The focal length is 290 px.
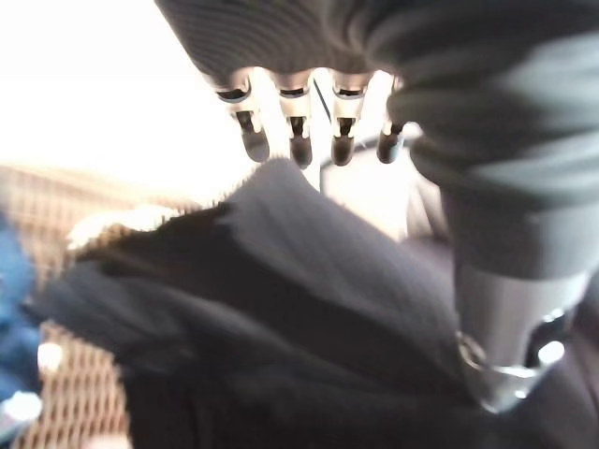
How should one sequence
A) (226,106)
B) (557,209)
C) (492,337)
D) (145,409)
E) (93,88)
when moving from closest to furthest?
(557,209)
(492,337)
(226,106)
(145,409)
(93,88)

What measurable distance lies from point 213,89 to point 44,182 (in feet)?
0.455

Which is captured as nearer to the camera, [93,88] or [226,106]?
[226,106]

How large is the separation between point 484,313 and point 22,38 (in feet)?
0.841

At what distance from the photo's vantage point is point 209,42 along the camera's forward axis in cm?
7.2

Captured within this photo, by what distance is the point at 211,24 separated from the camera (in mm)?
67

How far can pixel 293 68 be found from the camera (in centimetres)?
7.8

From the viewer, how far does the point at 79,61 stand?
0.186 metres

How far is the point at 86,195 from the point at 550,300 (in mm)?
226

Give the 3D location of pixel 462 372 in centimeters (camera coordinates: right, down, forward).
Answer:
(5.2, 4.4, 9.9)

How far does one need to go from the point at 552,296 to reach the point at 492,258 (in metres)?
0.014

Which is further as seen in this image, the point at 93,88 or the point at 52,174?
the point at 93,88

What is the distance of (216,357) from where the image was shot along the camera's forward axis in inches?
5.69

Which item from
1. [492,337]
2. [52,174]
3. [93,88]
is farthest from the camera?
[93,88]

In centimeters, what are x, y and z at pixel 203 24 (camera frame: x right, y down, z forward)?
(-2.3, -4.9, 6.7)

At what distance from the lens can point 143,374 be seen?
5.90 inches

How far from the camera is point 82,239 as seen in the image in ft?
0.590

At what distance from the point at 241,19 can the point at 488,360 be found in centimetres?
10.1

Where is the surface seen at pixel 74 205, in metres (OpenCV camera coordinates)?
(-0.139, -0.021, 0.177)

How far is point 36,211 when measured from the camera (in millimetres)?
162

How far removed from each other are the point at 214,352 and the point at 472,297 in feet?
0.395

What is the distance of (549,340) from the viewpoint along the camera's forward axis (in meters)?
0.068

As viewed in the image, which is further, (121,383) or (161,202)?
(161,202)
